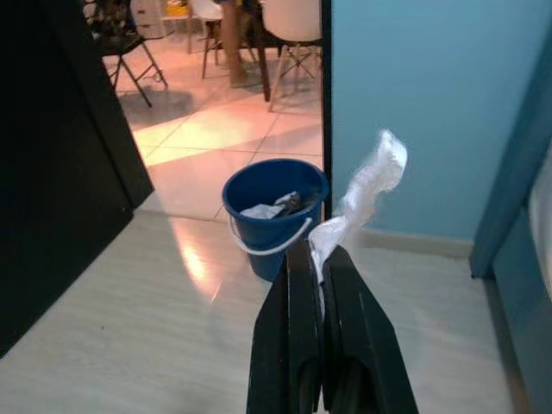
What is the depth value of point <217, 273>? Use centimeters.

108.3 centimetres

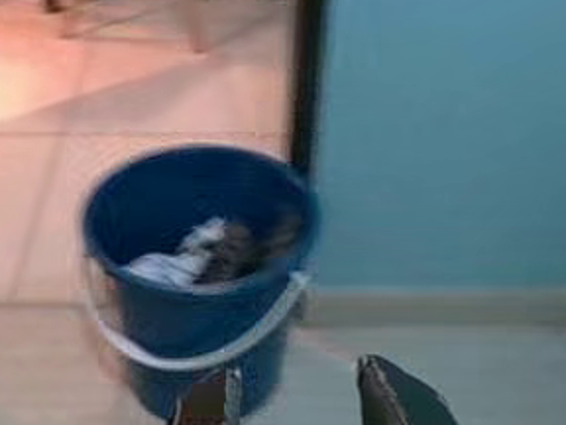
What is the depth value of point <390, 4>? Use centimeters.

91.2 centimetres

